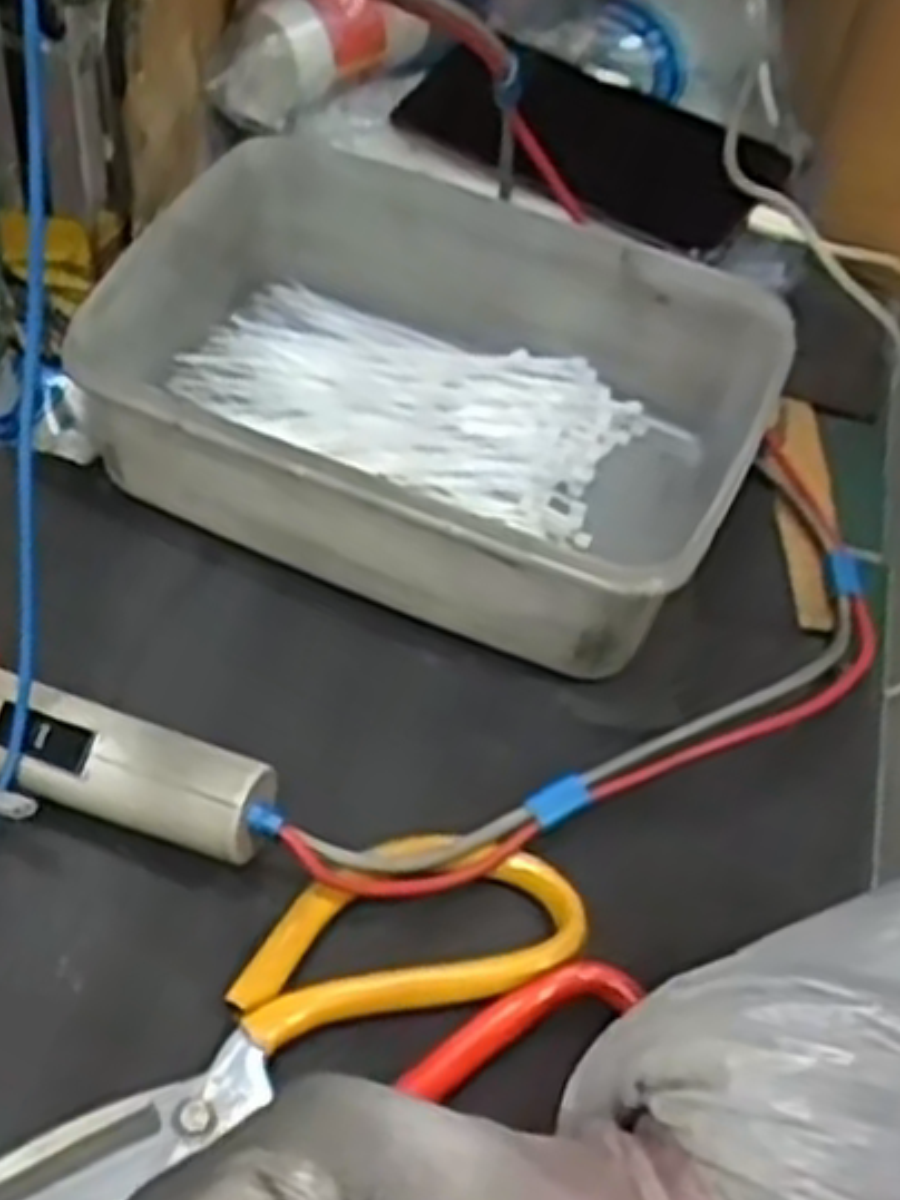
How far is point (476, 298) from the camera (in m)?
0.468
